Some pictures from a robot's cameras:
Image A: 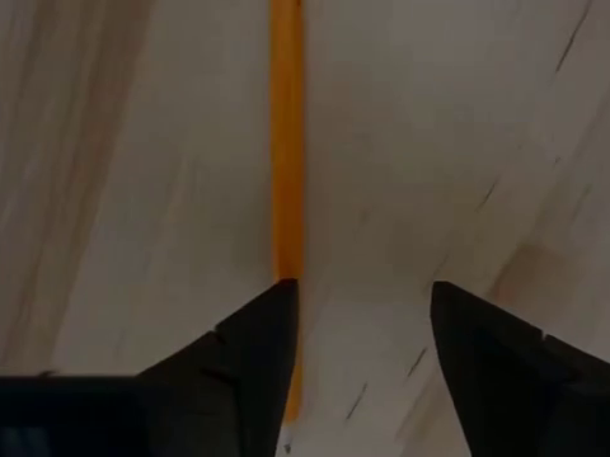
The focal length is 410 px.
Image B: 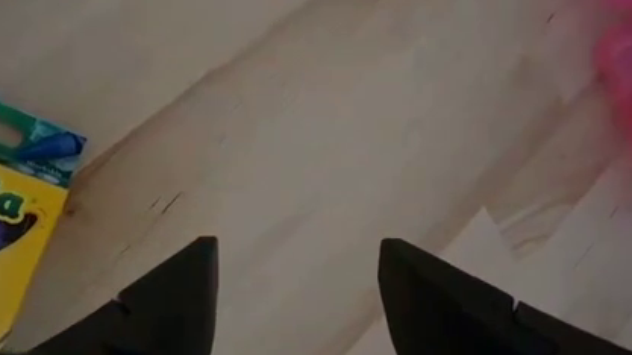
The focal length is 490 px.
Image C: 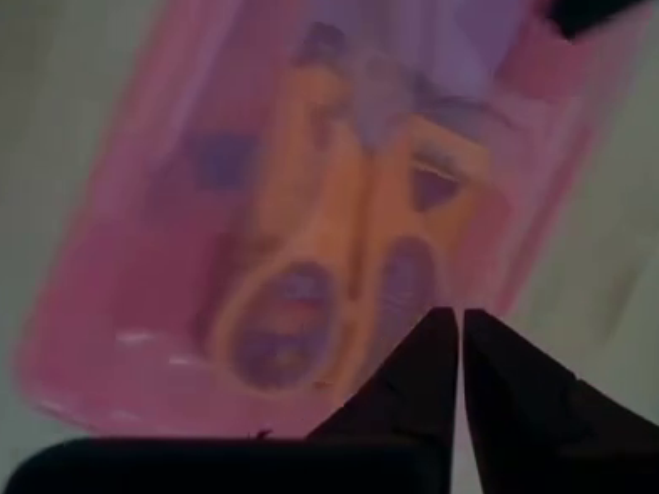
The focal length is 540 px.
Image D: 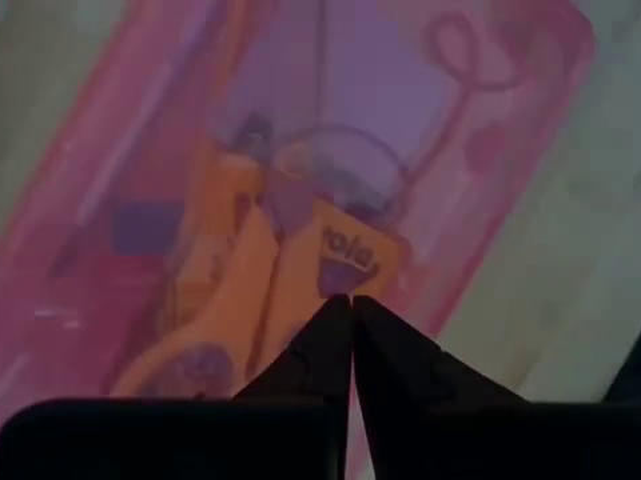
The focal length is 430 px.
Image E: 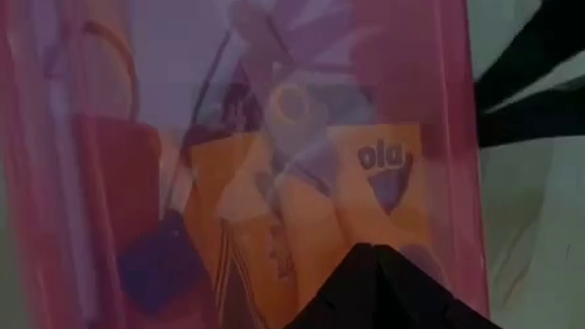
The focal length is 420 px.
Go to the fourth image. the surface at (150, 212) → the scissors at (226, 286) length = 4.2 centimetres
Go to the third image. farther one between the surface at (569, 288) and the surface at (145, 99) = the surface at (569, 288)
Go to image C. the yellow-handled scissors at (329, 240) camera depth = 21.5 centimetres
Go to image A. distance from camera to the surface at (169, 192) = 10.9 centimetres
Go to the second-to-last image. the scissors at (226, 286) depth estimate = 18.0 centimetres
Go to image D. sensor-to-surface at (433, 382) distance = 6.3 centimetres
